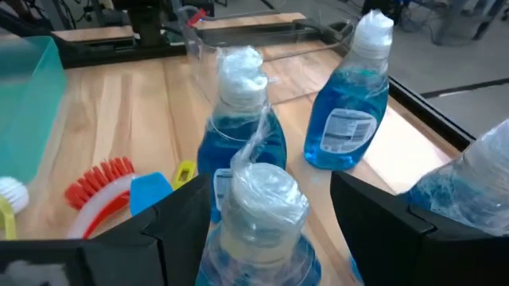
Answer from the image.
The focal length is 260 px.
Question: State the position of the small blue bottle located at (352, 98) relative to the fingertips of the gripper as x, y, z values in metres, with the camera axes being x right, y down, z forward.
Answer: (0.082, -0.058, 0.130)

